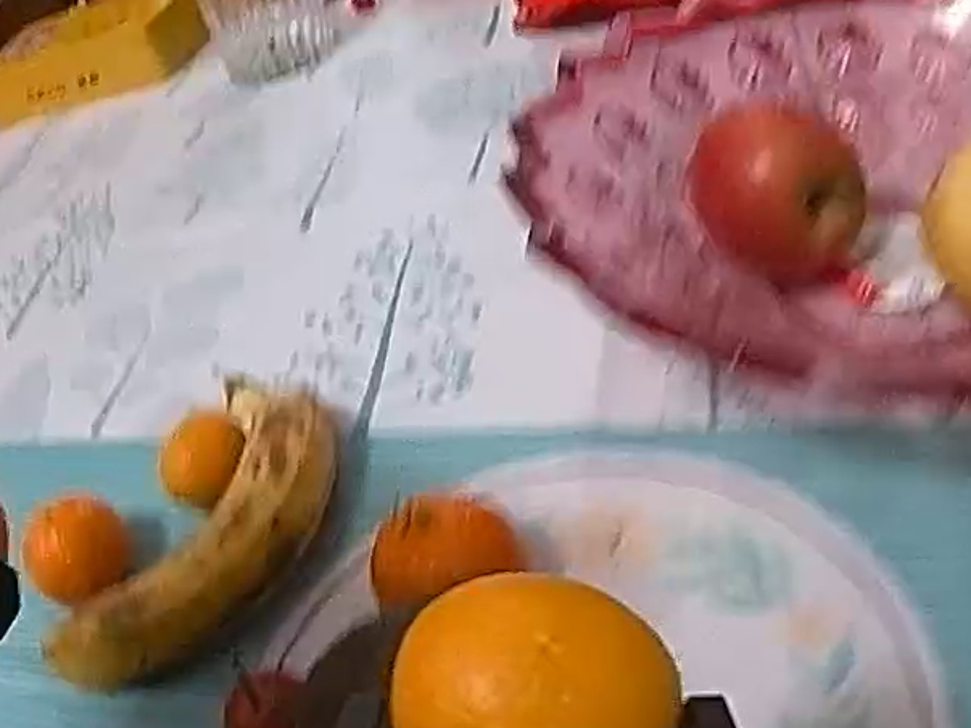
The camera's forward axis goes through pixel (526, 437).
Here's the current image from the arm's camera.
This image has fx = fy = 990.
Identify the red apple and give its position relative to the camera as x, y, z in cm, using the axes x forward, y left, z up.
(32.4, -8.3, 9.4)
